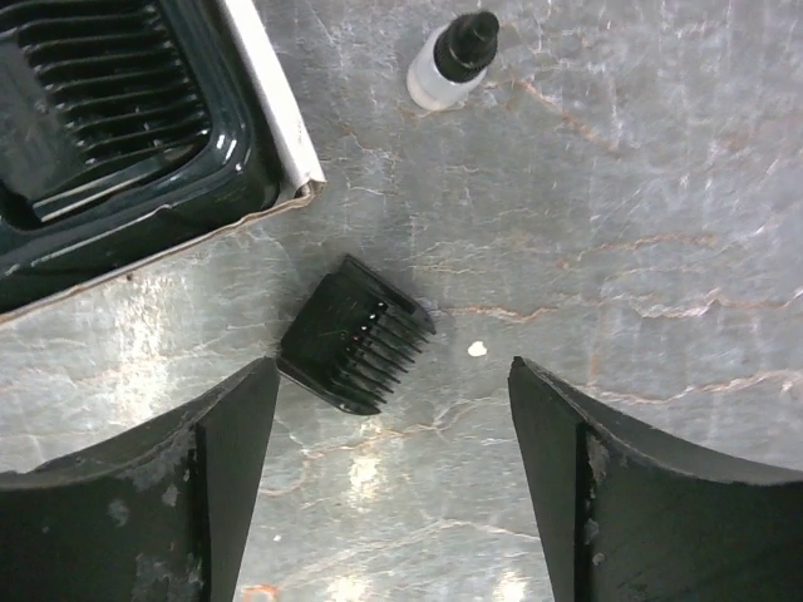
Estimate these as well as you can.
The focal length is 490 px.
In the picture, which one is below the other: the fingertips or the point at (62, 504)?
The point at (62, 504) appears below the fingertips in the picture.
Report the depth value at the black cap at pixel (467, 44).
The depth is 133 mm.
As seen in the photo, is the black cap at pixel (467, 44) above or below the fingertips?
In the photo, the black cap at pixel (467, 44) is above the fingertips.
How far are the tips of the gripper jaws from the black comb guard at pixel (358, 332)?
Around 33 mm, I'd say.
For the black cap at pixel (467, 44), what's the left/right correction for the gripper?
21 mm right, approximately.
